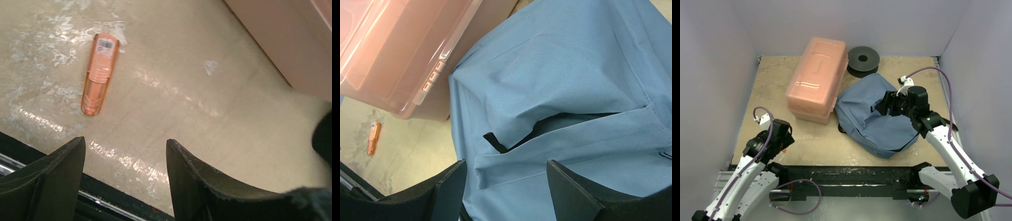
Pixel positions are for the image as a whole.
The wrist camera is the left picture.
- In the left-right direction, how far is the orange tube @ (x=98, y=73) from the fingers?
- left 0.03 m
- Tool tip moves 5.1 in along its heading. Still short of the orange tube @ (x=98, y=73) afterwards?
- no
